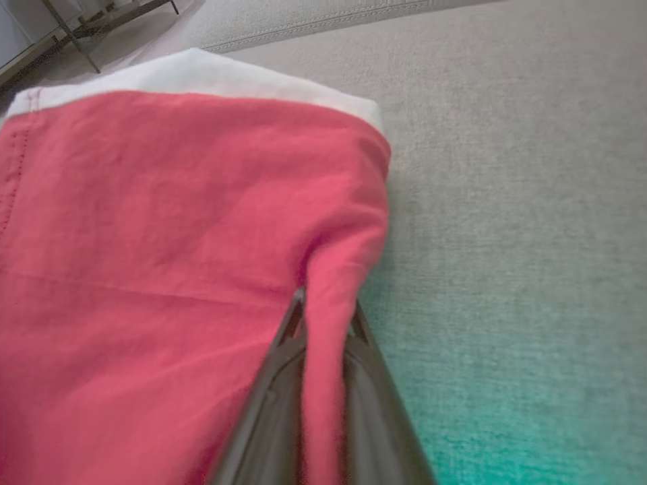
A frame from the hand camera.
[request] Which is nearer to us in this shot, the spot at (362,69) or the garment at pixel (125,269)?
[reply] The garment at pixel (125,269)
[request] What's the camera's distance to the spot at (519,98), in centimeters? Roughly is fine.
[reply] 16 centimeters
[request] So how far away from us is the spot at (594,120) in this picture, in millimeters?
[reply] 140 millimeters
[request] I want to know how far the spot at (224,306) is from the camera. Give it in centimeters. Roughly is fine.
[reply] 10 centimeters
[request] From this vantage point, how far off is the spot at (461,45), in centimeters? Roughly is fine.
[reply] 21 centimeters
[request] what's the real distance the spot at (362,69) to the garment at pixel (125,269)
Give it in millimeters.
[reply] 185 millimeters
